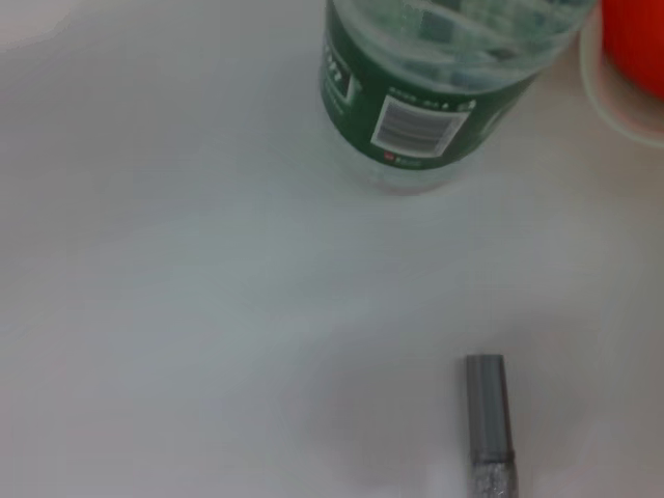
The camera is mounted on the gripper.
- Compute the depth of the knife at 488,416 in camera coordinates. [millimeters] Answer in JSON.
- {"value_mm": 194}
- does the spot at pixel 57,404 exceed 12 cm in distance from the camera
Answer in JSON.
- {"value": true}
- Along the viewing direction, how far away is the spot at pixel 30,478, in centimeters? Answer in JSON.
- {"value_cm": 19.3}
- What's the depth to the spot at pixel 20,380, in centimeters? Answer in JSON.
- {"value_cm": 19.9}
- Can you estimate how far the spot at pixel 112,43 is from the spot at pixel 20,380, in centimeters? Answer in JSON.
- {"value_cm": 11.9}
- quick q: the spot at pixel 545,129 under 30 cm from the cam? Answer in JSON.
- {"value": true}
